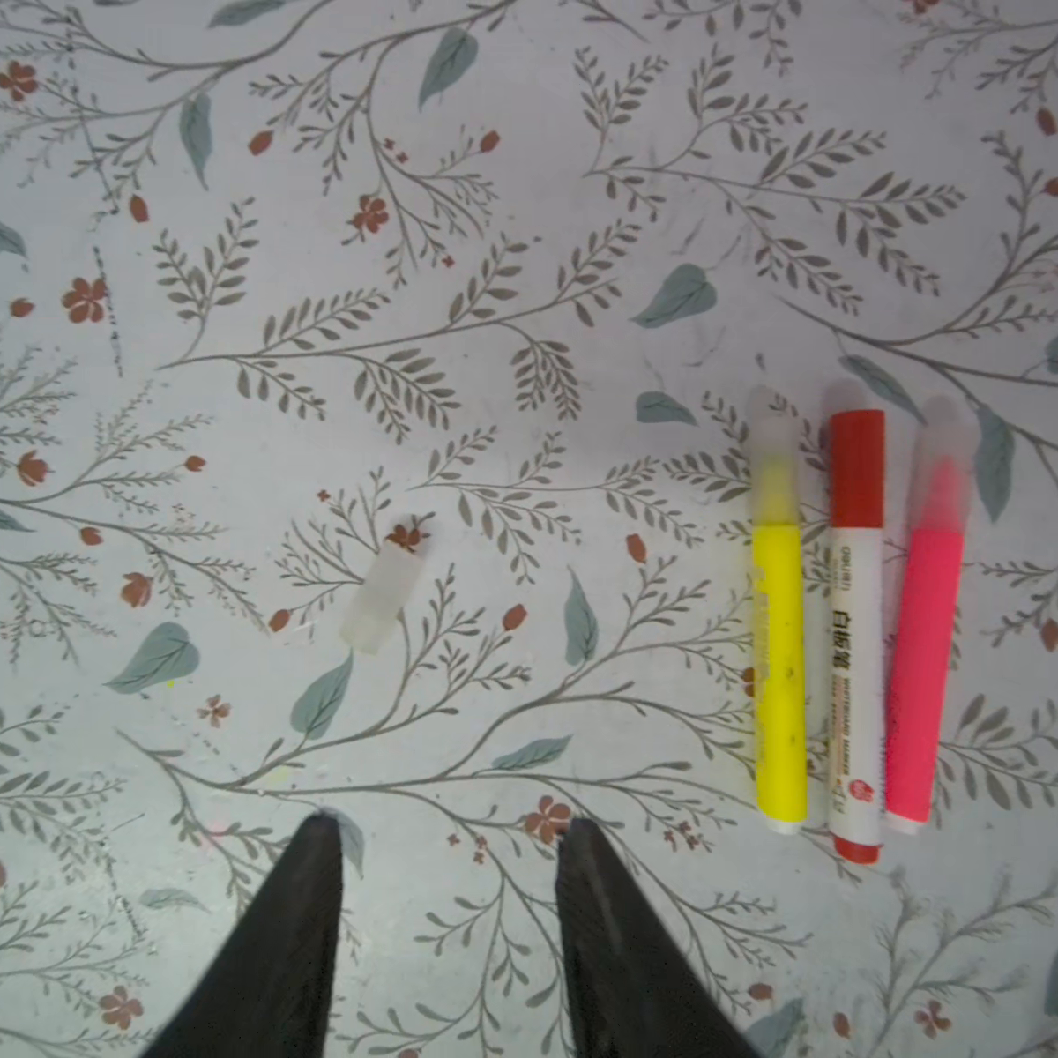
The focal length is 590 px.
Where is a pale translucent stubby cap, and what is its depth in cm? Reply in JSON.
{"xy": [770, 450], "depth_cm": 21.4}
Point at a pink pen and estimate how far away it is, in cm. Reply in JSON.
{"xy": [941, 490], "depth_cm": 20.6}
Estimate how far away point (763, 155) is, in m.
0.220
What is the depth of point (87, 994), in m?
0.208
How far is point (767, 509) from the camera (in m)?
0.212
